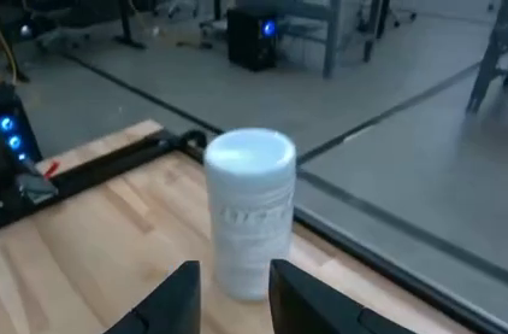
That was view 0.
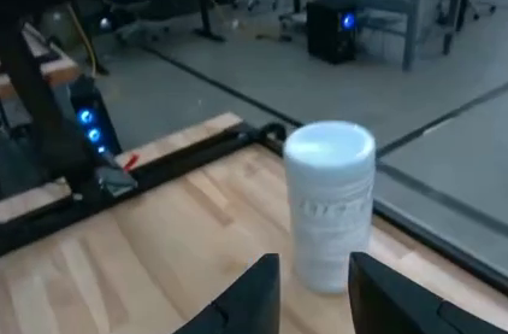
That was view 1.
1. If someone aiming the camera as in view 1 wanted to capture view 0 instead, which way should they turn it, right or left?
right
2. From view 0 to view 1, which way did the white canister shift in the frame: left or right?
right
